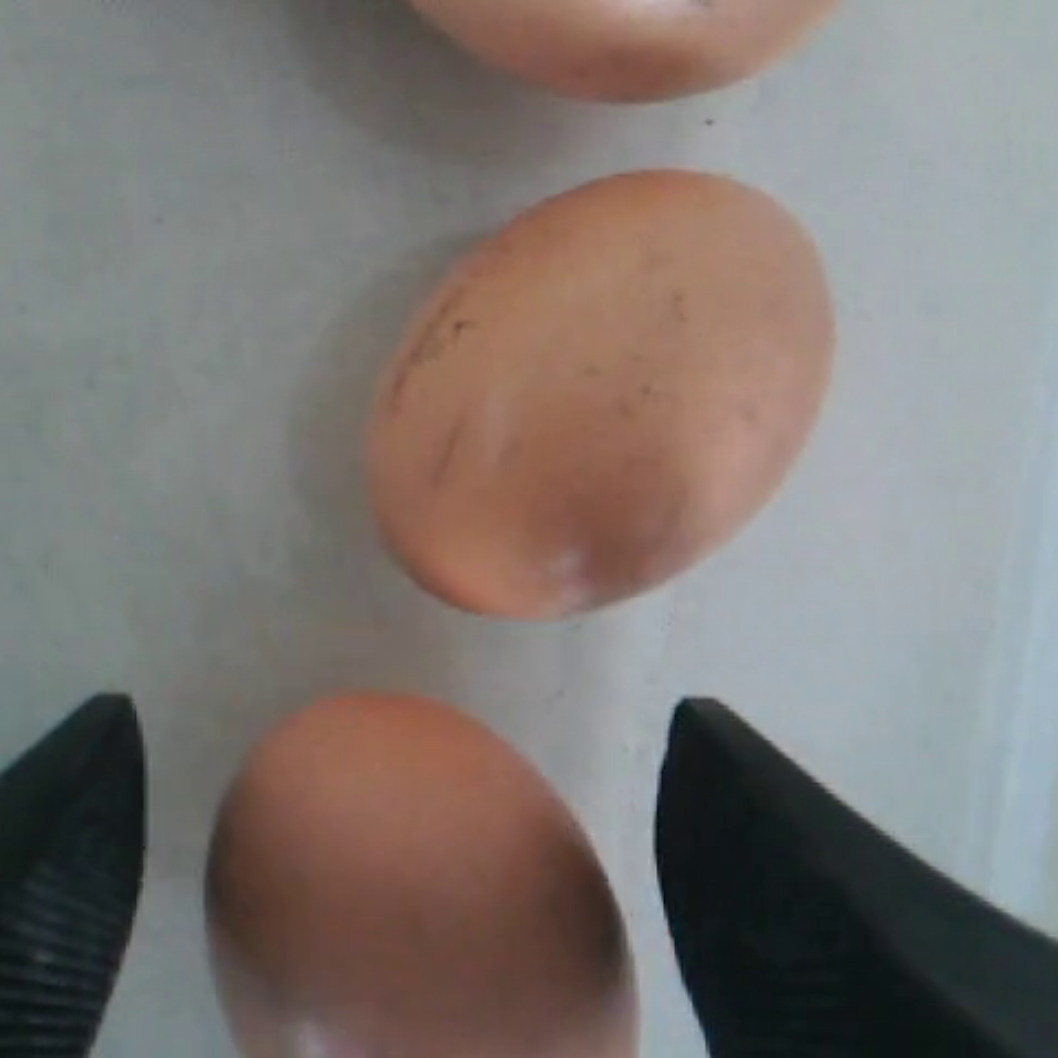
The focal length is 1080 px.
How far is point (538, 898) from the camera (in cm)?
10.3
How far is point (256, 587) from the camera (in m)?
0.14
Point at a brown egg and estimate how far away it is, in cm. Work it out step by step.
Pixel: (408, 884)
Opposite edges: (208, 876), (605, 876)
Apparent span = 605 − 208 = 397 px
Physical span ≈ 4.0 cm
Distance from the camera = focal length × physical span ÷ apparent span = 1080 × 4.0 ÷ 397 = 10.9 cm
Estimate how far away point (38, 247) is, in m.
0.13
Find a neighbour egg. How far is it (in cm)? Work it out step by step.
Pixel: (607, 397)
Opposite edges: (388, 545), (811, 243)
Apparent span = √((811 − 388)² + (545 − 243)²) = 520 px
Physical span ≈ 5.5 cm
Distance from the camera = focal length × physical span ÷ apparent span = 1080 × 5.5 ÷ 520 = 11.4 cm
